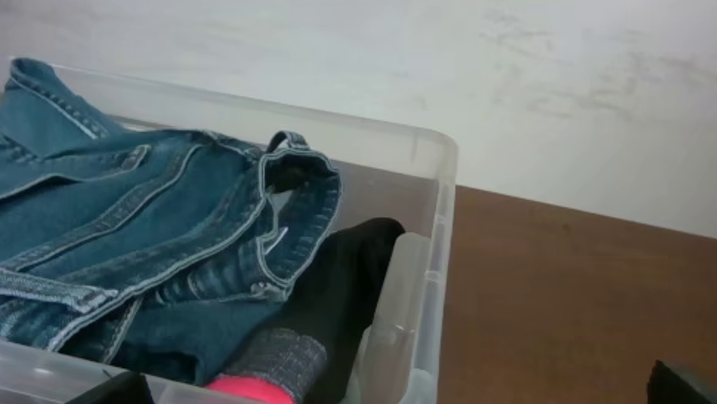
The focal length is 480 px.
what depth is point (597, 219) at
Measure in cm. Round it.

58

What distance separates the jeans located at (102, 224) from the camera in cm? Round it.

26

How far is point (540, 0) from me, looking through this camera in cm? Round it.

52

